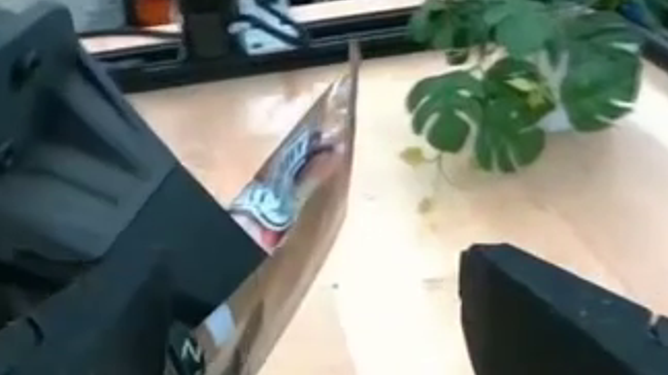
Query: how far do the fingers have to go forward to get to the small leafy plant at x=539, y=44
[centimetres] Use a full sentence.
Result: The axial distance from the jaws to the small leafy plant at x=539, y=44 is 30.5 centimetres.
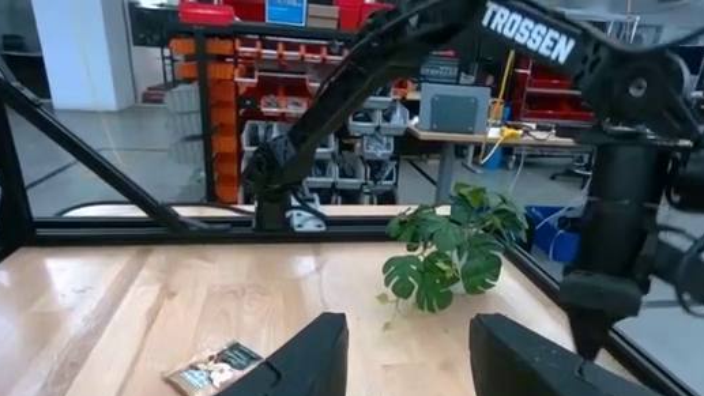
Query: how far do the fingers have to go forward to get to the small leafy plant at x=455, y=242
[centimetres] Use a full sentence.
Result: The axial distance from the jaws to the small leafy plant at x=455, y=242 is 38.8 centimetres.
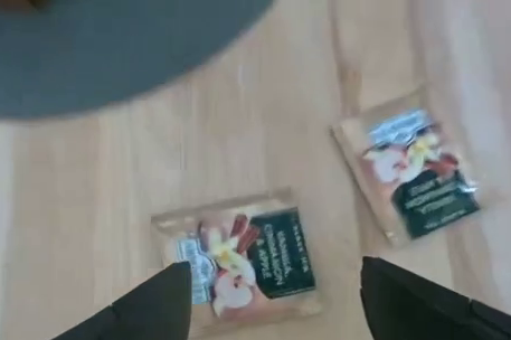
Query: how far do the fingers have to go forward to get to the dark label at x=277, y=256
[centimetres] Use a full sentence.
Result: The axial distance from the jaws to the dark label at x=277, y=256 is 7.5 centimetres.
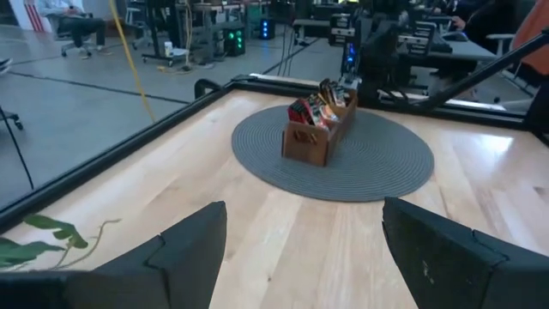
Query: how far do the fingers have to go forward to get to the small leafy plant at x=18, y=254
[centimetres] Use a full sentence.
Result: The axial distance from the jaws to the small leafy plant at x=18, y=254 is 5.8 centimetres.
